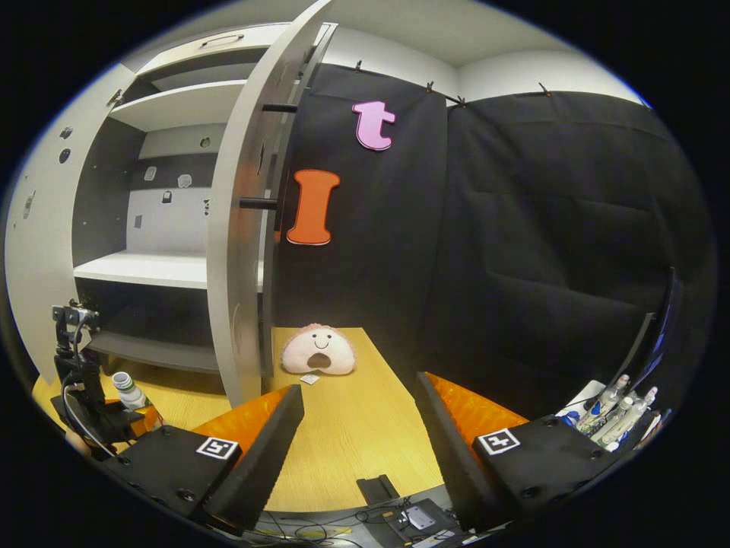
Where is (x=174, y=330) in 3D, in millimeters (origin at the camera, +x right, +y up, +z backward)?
(-526, -176, -505)

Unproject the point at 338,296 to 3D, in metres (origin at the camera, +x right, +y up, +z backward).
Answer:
(-0.111, -0.106, -1.001)

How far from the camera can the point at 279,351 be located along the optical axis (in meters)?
0.736

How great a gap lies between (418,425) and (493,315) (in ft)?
1.959

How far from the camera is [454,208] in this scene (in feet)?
3.317

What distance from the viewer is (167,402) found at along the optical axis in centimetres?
36.3

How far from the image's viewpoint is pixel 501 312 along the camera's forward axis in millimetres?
852

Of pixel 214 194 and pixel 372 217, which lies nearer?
pixel 214 194

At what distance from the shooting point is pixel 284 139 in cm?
33.9

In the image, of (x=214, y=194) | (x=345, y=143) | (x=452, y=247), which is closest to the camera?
(x=214, y=194)

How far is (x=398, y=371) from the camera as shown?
48.15 inches

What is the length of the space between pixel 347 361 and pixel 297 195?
2.216ft

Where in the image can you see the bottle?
(129, 390)

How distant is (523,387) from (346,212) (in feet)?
3.539

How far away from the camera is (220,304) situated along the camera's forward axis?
15.2cm

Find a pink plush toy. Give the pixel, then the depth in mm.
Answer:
(319, 352), 636 mm

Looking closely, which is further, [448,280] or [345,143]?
[448,280]

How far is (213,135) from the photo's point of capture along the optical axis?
517 mm

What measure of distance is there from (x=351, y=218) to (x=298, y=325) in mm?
541
